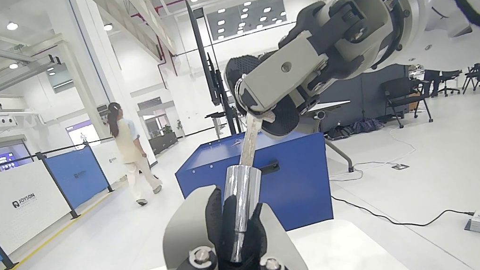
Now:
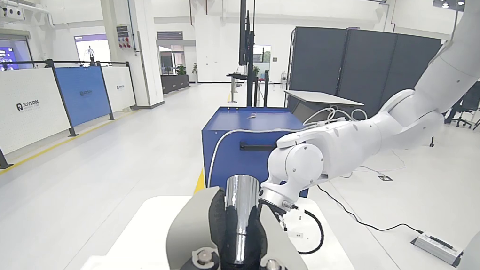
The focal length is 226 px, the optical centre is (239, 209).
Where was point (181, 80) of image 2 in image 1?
[169, 138]
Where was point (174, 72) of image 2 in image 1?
[161, 133]
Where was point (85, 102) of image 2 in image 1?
[82, 183]
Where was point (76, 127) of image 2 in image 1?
[77, 208]
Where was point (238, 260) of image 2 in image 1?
moved
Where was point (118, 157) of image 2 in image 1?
[120, 227]
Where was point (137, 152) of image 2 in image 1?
[137, 217]
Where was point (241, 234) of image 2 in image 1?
moved
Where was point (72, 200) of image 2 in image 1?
out of view
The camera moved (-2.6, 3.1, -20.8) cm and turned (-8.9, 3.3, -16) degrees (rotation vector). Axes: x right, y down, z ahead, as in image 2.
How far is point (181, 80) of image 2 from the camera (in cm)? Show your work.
Same point in image 1: (169, 138)
Lens distortion: small
With the camera's turn undone = (169, 138) rotated by (8.9, -3.3, 16) degrees = (179, 75)
Disparity in y = 75 - 80 = -5 px, too small to triangulate
Estimated depth ~ 679.3 cm
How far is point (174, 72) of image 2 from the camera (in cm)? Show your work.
Same point in image 1: (161, 133)
Lens distortion: small
With the camera's turn undone = (161, 133) rotated by (8.9, -3.3, 16) degrees = (171, 67)
Disparity in y = 67 - 72 = -5 px, too small to triangulate
Estimated depth ~ 667.2 cm
